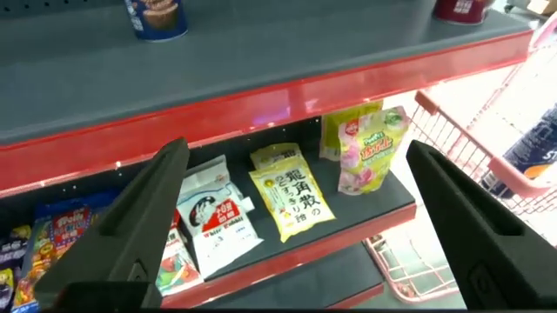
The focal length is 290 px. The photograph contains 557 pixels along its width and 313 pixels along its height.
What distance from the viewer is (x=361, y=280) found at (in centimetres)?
91.8

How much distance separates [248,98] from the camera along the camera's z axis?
26.9 cm

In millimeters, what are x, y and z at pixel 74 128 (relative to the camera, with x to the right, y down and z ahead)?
(-171, -29, 238)

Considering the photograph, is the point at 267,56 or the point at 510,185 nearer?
the point at 267,56

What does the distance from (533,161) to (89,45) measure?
2.333ft

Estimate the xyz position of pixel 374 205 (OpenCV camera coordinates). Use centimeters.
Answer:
(22.4, 10.0, 66.1)

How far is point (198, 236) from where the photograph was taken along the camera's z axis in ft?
1.864

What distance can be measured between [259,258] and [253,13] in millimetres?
440

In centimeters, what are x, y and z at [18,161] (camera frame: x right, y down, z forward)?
(-21.2, -0.1, 23.2)

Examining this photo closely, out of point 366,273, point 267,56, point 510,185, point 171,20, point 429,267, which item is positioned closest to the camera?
point 267,56

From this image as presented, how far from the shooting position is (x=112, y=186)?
2.139 ft

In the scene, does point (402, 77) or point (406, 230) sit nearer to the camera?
point (402, 77)

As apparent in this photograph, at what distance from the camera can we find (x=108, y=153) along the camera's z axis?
250 millimetres

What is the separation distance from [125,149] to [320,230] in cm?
45.7

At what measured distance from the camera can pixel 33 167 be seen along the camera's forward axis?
236mm

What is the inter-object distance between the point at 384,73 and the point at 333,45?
0.062m

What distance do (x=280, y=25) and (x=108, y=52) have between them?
201 mm

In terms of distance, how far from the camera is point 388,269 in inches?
36.53

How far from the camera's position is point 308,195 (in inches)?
25.50

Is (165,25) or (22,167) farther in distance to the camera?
(165,25)

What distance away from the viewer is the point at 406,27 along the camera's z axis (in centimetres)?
33.6

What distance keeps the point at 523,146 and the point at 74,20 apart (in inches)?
29.95

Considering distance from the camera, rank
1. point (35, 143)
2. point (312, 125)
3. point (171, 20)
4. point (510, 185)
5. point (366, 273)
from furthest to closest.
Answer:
point (366, 273), point (312, 125), point (510, 185), point (171, 20), point (35, 143)
